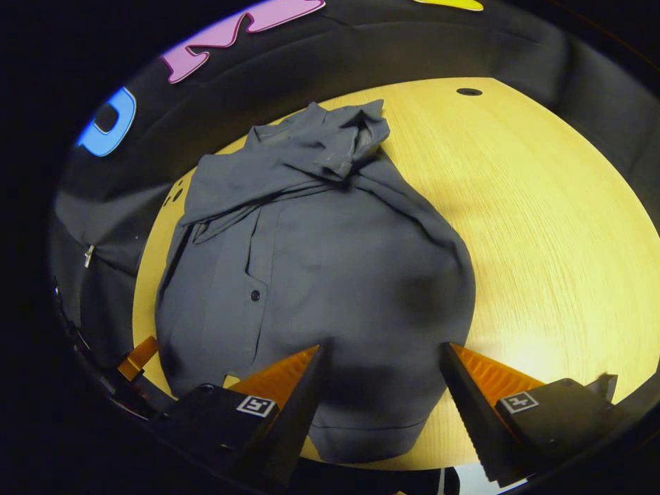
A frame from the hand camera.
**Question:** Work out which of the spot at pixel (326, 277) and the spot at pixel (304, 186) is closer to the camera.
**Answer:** The spot at pixel (326, 277).

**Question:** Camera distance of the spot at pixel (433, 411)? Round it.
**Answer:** 12 centimeters.

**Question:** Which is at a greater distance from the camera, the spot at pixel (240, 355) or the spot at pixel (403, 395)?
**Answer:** The spot at pixel (240, 355).

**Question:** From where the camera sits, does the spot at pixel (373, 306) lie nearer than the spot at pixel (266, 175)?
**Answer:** Yes.

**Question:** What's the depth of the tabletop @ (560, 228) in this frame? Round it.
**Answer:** 13 centimeters.

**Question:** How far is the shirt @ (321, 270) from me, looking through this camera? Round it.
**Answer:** 22 centimeters.

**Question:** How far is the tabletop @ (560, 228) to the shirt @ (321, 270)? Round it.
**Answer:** 25 centimeters.

